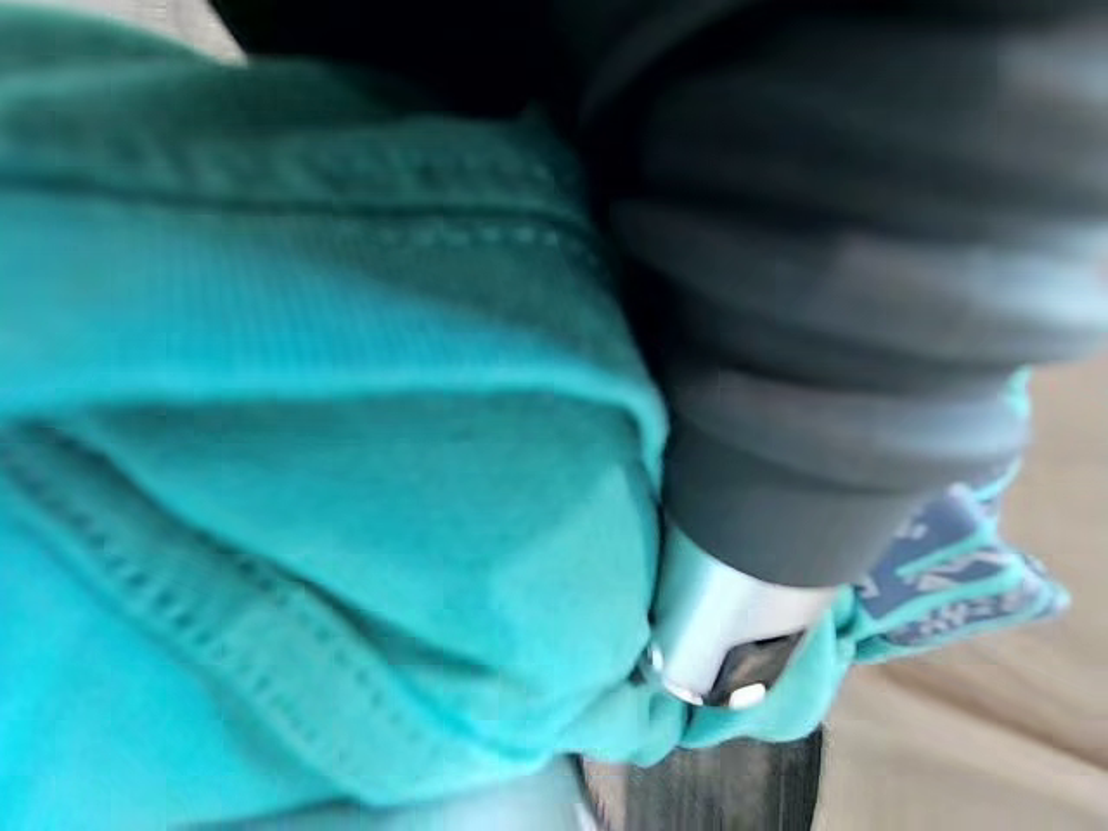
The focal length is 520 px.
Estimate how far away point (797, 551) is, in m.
0.07
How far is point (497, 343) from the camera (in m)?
0.07
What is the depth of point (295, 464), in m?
0.06
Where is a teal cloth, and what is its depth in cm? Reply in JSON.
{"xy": [333, 414], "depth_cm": 6.4}
